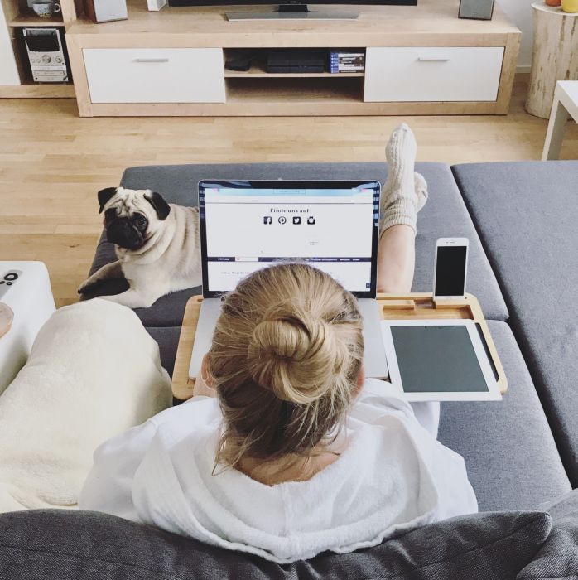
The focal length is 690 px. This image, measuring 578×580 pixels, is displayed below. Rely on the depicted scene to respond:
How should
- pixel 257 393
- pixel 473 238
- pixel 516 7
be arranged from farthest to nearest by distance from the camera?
pixel 516 7
pixel 473 238
pixel 257 393

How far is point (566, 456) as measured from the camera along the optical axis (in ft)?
4.63

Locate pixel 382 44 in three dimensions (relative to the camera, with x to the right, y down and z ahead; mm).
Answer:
(466, -1216, 3420)

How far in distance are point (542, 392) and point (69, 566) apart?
3.81 feet

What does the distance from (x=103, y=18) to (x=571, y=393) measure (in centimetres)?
297

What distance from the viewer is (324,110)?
3602mm

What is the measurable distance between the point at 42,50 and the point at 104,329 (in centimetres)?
289

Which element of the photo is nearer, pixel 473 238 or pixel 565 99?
pixel 473 238

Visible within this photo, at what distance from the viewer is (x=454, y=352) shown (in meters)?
1.31

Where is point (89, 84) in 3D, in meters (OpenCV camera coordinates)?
(-1.01, -1.05, 3.52)

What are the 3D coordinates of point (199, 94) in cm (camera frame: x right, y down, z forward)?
(-46, -101, 357)

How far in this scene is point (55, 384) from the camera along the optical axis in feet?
3.67

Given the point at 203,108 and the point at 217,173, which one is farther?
the point at 203,108

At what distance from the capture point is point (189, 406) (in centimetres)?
104

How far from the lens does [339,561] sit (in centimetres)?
76

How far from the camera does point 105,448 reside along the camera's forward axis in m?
0.98

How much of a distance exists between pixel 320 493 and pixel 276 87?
3.25 meters

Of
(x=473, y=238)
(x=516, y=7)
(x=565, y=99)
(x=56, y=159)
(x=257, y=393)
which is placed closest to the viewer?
(x=257, y=393)

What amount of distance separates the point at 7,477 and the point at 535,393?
1095 mm

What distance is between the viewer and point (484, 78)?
3498mm

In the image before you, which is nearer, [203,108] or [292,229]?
[292,229]

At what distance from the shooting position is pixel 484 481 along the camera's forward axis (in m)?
1.34

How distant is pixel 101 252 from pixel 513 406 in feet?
3.99
